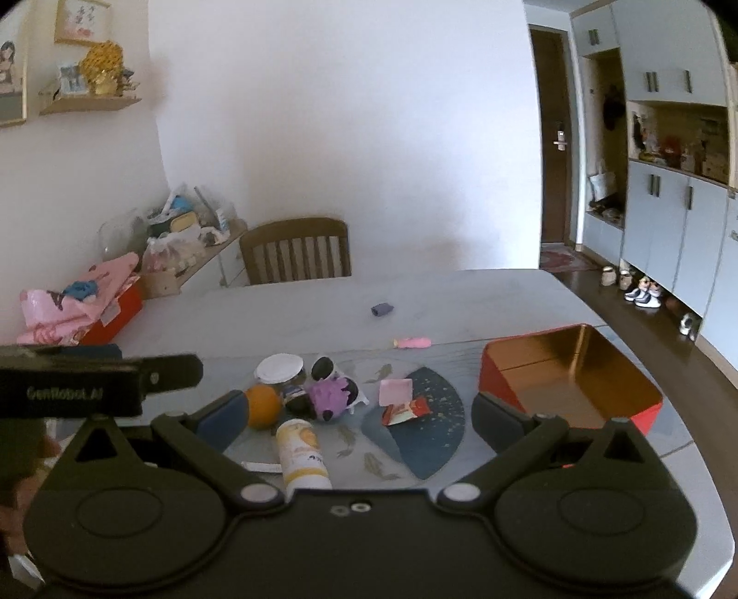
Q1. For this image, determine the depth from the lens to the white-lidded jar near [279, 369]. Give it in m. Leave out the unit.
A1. 0.479

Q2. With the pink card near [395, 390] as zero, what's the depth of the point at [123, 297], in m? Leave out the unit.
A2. 0.281

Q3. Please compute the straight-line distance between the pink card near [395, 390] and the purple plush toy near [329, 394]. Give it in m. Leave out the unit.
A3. 0.093

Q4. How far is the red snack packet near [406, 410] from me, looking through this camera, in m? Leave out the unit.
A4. 0.385

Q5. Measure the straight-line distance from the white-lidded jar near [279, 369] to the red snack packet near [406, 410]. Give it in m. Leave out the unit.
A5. 0.197

